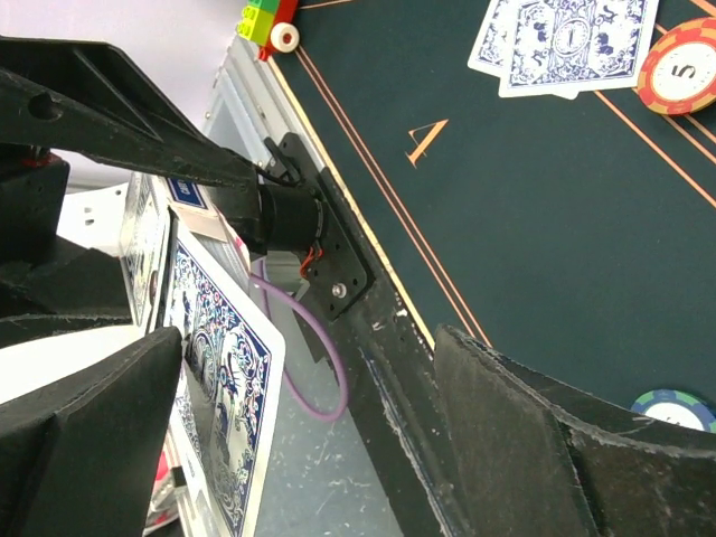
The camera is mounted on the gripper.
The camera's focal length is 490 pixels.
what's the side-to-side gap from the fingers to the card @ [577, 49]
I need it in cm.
right by 16.2
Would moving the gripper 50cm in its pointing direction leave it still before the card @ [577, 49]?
No.
